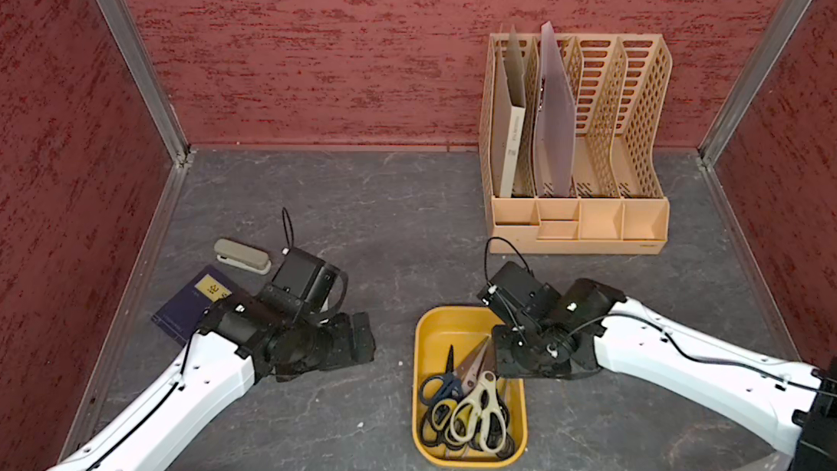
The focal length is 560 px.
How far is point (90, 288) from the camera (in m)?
0.950
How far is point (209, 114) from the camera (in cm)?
120.4
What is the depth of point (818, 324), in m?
0.940
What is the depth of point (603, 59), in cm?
108.2
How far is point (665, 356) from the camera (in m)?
0.508
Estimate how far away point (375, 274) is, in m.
1.034
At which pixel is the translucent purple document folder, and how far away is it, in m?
(555, 166), 1.191 m
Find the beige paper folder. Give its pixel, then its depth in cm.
(509, 101), 87.7 cm
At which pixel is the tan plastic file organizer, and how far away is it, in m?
(578, 130), 1.237 m
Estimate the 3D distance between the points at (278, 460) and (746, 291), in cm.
86.2
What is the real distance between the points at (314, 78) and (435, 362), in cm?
60.8
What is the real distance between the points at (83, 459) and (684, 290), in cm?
94.5
